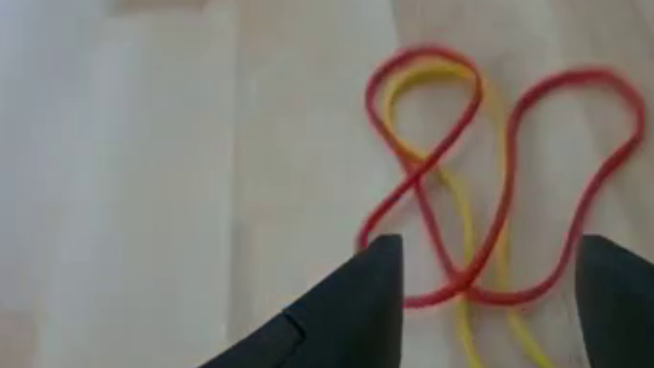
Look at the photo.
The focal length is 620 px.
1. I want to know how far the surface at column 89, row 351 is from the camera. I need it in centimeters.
14.7 centimeters from the camera.
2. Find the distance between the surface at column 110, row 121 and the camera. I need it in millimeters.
180 millimeters.
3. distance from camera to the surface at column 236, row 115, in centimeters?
Around 17.0 centimeters.
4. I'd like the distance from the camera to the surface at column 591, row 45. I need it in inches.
That's 6.1 inches.
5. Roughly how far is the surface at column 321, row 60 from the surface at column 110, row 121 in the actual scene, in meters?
It's about 0.059 meters.
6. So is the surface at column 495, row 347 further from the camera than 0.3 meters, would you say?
no
